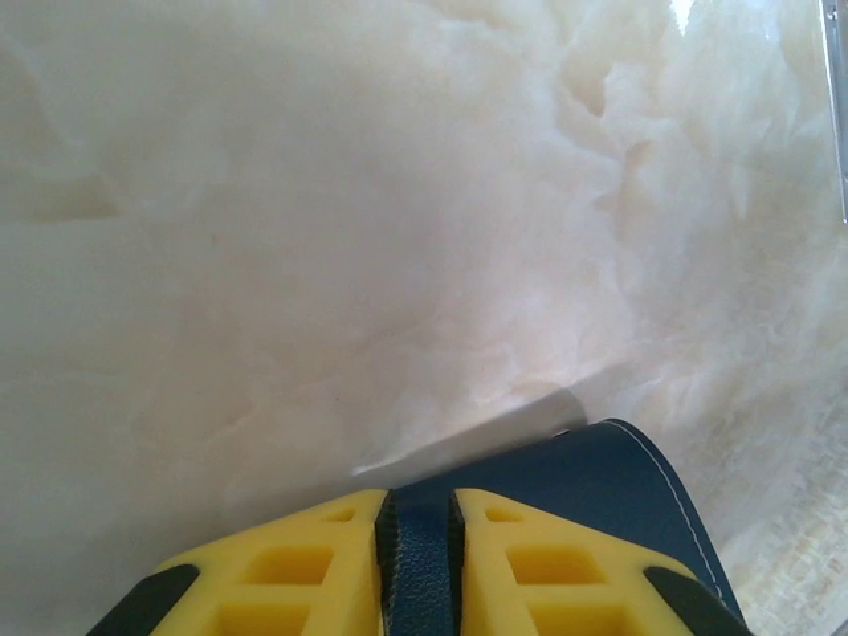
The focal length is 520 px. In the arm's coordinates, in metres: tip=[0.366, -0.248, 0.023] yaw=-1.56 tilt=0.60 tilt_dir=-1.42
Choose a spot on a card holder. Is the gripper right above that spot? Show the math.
Card holder: at (583, 492)
Where the gripper would land: (405, 497)
Error right in the image ≈ 0.035 m
Error up in the image ≈ -0.005 m
Image right, in the arm's axes = (cos(yaw), sin(yaw)) = (cos(-1.56), sin(-1.56)) = (0.011, -1.000)
Image up, in the arm's axes = (-sin(yaw), cos(yaw)) = (1.000, 0.011)
Move = error right × image right + error up × image up = 0.035 × (0.011, -1.000) + (-0.005) × (1.000, 0.011) = (-0.005, -0.035) m
New position = tip + move = (0.366, -0.248) + (-0.005, -0.035) = (0.361, -0.283) m
Length of the move = √((-0.005)² + (-0.035)²) = 0.035 m
Lined up (within 0.02 m)? 0.035 ≥ 0.02, so no
